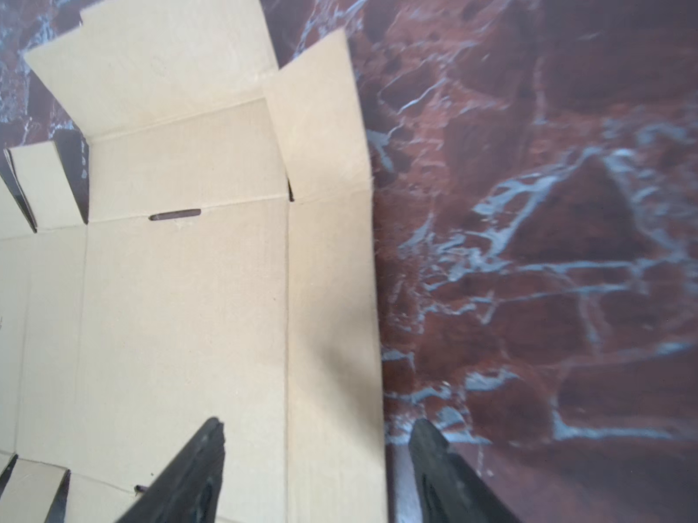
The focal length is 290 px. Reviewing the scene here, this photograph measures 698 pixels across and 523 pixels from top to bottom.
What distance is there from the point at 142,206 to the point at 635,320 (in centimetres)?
24.3

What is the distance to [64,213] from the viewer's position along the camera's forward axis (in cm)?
18.4

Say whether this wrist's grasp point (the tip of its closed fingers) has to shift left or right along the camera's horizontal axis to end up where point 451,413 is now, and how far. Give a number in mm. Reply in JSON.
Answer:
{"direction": "right", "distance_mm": 53}

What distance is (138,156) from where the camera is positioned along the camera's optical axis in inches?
7.02

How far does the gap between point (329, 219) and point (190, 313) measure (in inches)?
3.67

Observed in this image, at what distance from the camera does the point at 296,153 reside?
14.3 centimetres

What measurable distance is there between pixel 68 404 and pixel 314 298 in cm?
18.4

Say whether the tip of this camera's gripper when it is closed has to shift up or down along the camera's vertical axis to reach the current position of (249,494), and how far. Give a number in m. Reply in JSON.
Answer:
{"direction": "down", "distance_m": 0.057}

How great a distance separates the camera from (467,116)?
0.135 meters

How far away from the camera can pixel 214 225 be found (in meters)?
0.159

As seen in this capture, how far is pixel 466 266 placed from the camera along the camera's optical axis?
129 mm

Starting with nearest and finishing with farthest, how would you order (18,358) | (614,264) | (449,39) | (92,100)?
(614,264), (449,39), (92,100), (18,358)

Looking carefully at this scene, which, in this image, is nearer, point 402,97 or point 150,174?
point 402,97

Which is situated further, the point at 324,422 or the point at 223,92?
the point at 223,92

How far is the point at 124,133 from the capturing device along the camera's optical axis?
181 millimetres

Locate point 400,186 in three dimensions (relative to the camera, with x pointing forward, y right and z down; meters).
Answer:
(0.139, 0.022, -0.032)

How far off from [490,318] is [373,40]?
13.3 cm

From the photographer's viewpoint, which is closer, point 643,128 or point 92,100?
point 643,128

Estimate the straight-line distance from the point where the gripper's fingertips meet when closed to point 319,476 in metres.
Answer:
0.058

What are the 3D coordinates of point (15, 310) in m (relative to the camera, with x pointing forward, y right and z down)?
(0.193, -0.252, 0.035)

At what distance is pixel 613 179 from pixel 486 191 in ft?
0.134

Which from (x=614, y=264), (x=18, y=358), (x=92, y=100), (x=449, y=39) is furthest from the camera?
(x=18, y=358)

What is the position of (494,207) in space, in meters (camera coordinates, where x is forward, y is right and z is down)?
(0.129, 0.058, -0.021)

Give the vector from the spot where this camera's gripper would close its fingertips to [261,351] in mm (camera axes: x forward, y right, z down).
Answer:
(53, -32, -8)

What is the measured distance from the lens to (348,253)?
0.140 m

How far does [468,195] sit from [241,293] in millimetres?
117

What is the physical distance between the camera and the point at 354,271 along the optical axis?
139mm
